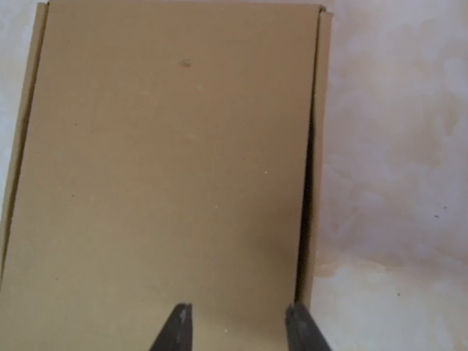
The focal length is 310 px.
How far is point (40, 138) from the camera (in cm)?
15.6
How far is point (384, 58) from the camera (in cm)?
18.4
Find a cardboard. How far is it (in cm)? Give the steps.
Position in the image: (159, 209)
Opposite edges: (5, 201), (315, 222)
Size in pixels = √((315 - 5)² + (222 - 201)²) = 311 px
True size ≈ 15.4 cm
Distance = focal length × true size / size in pixels = 310 × 15.4 / 311 = 15.4 cm
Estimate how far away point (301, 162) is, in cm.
13.6
